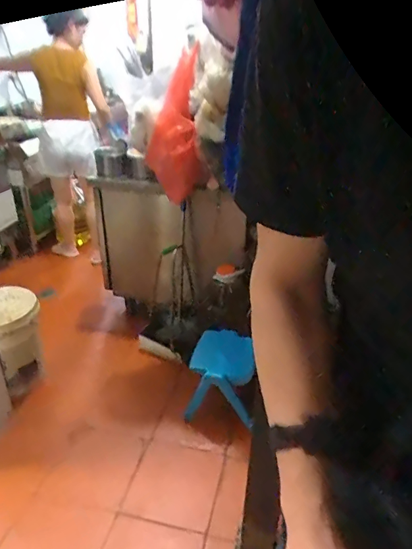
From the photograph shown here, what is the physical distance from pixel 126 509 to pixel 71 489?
232mm

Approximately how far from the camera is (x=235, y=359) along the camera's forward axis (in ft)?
4.990

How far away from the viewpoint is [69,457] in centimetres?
145.0

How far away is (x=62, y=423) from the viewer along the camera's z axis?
1.510 m

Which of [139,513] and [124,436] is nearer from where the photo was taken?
[139,513]

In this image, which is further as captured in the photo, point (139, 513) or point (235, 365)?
point (235, 365)

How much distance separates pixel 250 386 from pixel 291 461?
102.5cm

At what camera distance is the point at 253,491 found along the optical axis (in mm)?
1122

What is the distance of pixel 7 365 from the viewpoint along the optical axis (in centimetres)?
151.3

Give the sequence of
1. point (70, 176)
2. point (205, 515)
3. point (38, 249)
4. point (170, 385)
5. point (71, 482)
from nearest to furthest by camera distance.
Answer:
1. point (205, 515)
2. point (71, 482)
3. point (170, 385)
4. point (70, 176)
5. point (38, 249)

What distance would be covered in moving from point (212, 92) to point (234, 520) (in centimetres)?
122.3

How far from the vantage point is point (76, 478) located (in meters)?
1.416

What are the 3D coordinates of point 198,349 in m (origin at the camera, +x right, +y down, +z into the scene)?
(-0.029, 0.289, 1.592)

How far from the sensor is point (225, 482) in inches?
51.95

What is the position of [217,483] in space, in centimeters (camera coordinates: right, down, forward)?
(3.7, 67.5, 133.2)

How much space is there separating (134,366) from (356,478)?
1.467m

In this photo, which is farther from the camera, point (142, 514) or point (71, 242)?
point (71, 242)

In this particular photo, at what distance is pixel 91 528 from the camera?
4.361 ft

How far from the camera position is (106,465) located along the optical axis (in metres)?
1.480

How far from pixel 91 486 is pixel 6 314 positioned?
74.6 cm

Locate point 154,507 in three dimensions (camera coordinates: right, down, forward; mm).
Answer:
(-159, 724, 1282)

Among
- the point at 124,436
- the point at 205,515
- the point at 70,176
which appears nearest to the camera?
the point at 205,515

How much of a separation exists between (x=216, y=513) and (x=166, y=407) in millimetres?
533
